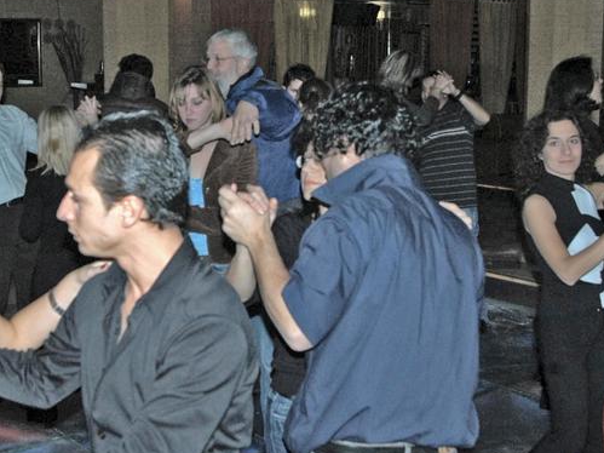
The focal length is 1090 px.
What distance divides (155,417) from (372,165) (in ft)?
2.83

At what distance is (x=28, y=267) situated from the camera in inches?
203

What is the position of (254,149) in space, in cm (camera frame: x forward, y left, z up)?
(416, 18, 29)

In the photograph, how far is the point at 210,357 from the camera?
5.70 ft

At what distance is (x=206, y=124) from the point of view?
4.28 meters

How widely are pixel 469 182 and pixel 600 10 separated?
500cm

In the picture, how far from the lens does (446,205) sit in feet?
8.78

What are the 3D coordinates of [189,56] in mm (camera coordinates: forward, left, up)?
(13957, 1453, 2198)

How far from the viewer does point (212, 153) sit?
162 inches

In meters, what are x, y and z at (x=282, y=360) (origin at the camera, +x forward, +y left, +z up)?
(3.01, 0.05, -0.37)

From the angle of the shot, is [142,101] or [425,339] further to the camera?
[142,101]

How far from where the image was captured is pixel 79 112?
16.1 feet

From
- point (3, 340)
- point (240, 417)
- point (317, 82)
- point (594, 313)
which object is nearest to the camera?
point (240, 417)

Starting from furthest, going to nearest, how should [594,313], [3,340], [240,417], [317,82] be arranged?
[317,82], [594,313], [3,340], [240,417]

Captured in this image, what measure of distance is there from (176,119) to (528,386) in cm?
240

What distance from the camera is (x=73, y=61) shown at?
17.6 m

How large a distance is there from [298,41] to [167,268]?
15675 millimetres

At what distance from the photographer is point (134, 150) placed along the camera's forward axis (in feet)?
5.90

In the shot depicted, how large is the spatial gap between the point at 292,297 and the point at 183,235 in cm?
38

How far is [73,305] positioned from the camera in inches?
80.5

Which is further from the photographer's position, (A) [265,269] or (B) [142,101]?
(B) [142,101]

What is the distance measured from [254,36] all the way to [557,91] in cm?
1242
